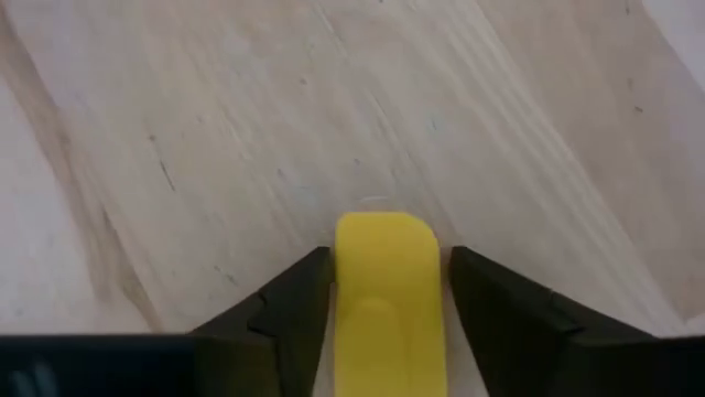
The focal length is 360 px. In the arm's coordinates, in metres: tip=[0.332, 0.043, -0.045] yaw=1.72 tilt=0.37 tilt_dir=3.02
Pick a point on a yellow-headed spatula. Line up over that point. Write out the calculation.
Yellow-headed spatula: at (388, 298)
Spot straight below the gripper: (388, 259)
Offset right in the image ≈ -0.002 m
Offset up in the image ≈ -0.009 m
Image right, in the arm's axes = (cos(yaw), sin(yaw)) = (cos(1.72), sin(1.72)) = (-0.149, 0.989)
Image up, in the arm's axes = (-sin(yaw), cos(yaw)) = (-0.989, -0.149)
Move = offset right · image right + offset up · image up = -0.002 · (-0.149, 0.989) + (-0.009) · (-0.989, -0.149) = (0.009, -0.001) m
Target = tip + move = (0.332, 0.043) + (0.009, -0.001) = (0.341, 0.042) m
Length of the move = √(0.009² + (-0.001)²) = 0.009 m
Lined up already (within 0.02 m)? 0.009 < 0.02, so yes
